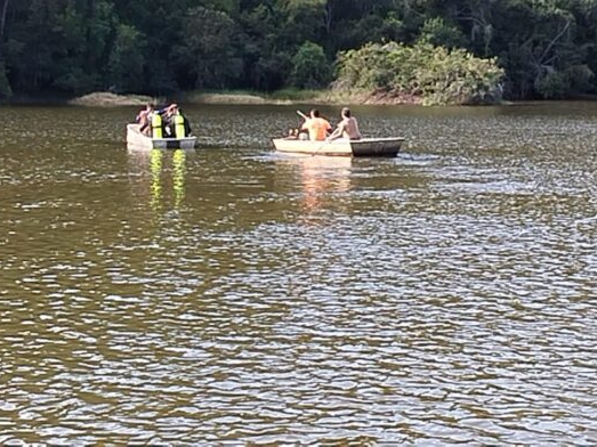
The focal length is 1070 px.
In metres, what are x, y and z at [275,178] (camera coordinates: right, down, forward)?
(-0.66, -1.31, 30.84)

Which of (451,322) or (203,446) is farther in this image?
(451,322)

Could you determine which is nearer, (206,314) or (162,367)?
(162,367)

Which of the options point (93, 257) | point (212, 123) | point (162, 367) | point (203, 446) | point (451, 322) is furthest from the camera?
point (212, 123)

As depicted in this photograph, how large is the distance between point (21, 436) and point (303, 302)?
19.8 feet

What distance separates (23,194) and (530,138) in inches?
1149

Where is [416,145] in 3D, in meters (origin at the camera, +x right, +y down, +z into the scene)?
(4.89, -3.25, 44.47)

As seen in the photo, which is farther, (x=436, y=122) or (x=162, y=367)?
(x=436, y=122)

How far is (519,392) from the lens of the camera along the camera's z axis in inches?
451

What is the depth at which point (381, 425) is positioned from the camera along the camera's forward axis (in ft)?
34.1

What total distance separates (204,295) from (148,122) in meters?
27.9

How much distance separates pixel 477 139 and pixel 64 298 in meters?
35.1

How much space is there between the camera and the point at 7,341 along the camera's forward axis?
43.1 ft

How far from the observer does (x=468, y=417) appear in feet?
35.0

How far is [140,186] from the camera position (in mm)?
28687

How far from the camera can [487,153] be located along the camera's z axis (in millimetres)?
40999

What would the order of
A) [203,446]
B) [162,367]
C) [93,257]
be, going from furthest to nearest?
[93,257] → [162,367] → [203,446]

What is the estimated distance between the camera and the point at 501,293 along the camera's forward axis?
1598 cm

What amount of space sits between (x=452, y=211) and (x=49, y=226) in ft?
29.6

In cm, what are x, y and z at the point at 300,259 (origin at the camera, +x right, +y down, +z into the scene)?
(4, 62, 1840)

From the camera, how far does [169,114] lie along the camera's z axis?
4314 centimetres

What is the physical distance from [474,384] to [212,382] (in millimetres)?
2863

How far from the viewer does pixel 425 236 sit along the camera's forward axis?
823 inches
